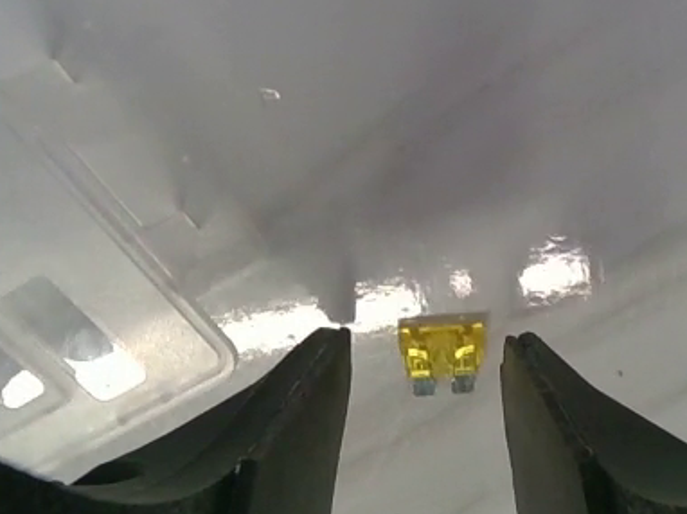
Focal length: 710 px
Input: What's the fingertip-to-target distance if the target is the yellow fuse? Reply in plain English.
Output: From the fingertips, the distance to the yellow fuse comes to 0.5 inches.
